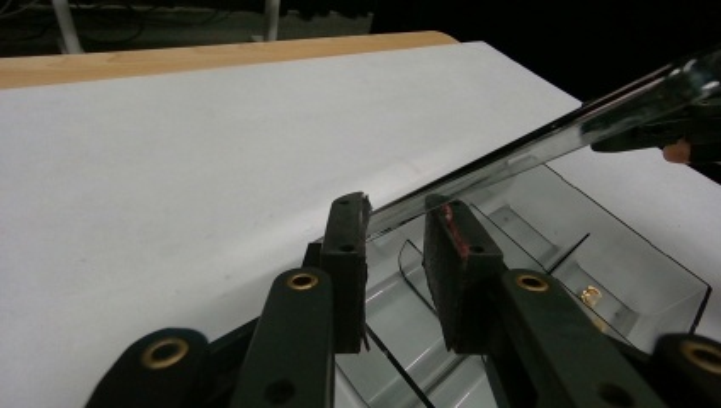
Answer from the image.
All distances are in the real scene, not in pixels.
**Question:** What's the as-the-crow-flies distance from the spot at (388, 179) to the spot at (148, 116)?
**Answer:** Around 17.0 cm.

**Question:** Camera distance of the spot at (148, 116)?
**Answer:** 24.8 cm.

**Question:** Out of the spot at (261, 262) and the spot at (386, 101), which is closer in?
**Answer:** It's the spot at (261, 262).

